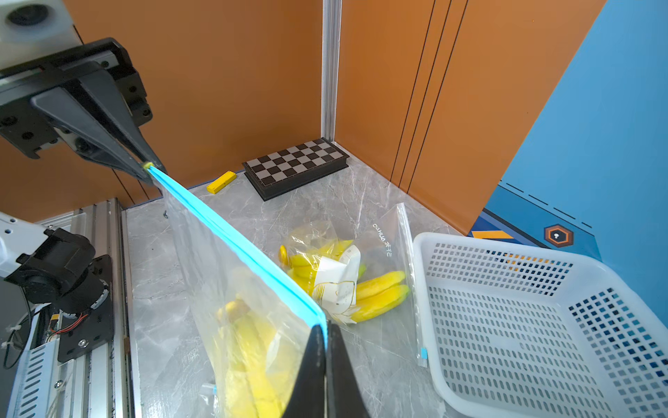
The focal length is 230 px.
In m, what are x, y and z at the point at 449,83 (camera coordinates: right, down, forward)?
(0.281, -0.257, 0.536)

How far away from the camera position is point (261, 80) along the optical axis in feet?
2.37

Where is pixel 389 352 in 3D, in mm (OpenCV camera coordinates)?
(109, 239, 405)

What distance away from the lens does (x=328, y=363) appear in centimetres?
7.3

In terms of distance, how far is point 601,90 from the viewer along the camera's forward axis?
1.178 ft

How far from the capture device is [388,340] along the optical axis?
418 mm

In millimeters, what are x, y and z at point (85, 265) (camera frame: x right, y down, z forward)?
(-401, 94, 387)

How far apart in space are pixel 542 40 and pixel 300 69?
0.62m

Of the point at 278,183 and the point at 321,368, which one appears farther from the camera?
the point at 278,183

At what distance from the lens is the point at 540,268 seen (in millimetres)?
452

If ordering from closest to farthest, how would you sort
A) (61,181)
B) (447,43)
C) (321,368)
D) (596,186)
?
(321,368)
(596,186)
(447,43)
(61,181)

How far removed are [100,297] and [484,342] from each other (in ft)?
2.33

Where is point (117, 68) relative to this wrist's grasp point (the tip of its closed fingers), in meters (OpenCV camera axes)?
(-0.183, -0.161, 0.108)

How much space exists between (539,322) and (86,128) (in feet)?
2.27

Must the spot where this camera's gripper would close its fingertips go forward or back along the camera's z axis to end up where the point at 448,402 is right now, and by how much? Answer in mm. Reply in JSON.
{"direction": "forward", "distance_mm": 180}

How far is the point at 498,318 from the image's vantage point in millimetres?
447

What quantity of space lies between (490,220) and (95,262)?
900 mm

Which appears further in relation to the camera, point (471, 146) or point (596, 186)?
point (471, 146)

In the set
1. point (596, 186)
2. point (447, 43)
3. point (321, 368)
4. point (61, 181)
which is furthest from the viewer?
point (61, 181)

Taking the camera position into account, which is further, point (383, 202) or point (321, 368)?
point (383, 202)

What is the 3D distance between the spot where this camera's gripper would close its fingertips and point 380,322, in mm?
392

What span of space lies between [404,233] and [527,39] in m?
0.38

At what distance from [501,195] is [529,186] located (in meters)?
0.06

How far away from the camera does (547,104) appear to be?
0.41 metres

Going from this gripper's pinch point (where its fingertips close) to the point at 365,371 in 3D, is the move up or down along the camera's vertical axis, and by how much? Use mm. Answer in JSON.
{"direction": "down", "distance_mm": 206}

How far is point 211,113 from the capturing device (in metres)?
0.69

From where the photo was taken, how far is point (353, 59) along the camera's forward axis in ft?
2.44
